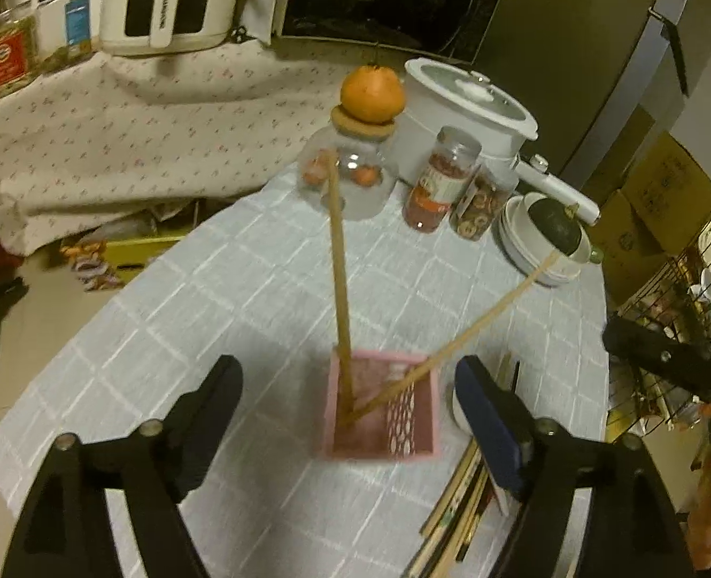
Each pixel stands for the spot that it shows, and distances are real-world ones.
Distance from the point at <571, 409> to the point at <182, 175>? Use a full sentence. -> In the real scene, the point at <182, 175> and the point at <571, 409> are separated by 70.5 centimetres, point to point.
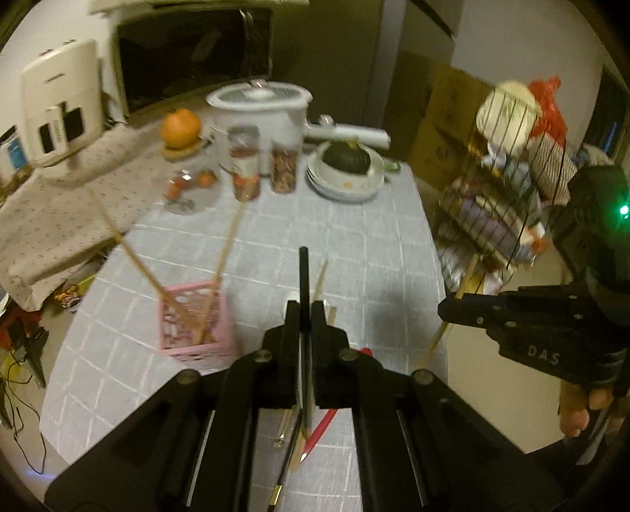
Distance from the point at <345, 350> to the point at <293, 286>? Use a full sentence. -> In the real scene, the point at <293, 286> and the point at <345, 350> are separated by 28.2 centimetres, point to point.
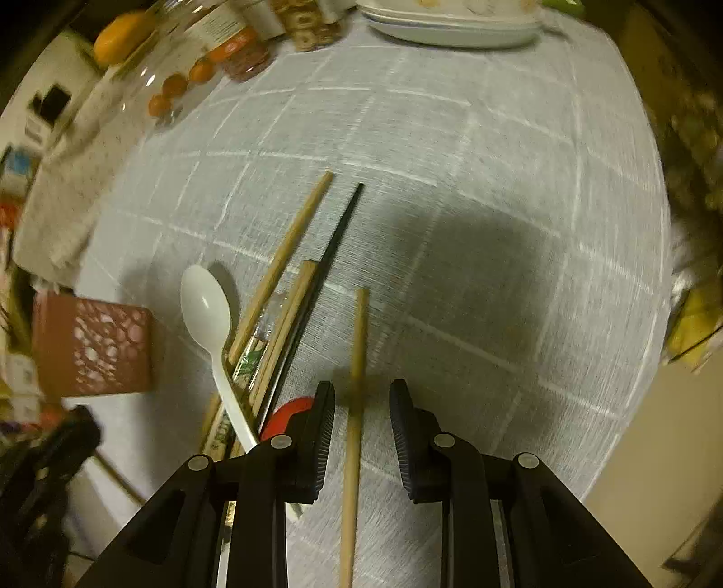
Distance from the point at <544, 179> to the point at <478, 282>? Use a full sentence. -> In the real scene, the point at <478, 282> and the point at <544, 179> are separated by 7.5 centimetres, point to point.
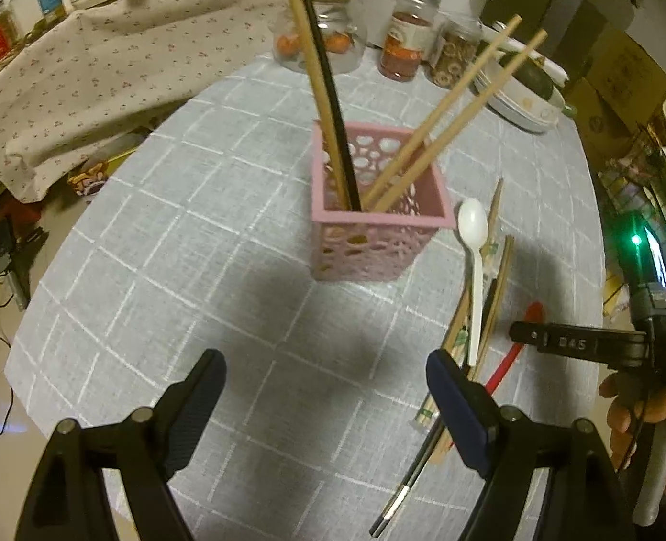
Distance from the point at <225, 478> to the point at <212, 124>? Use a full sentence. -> In the real scene, the point at <212, 124> and the point at <225, 478> are separated by 34.6 centimetres, point to point.
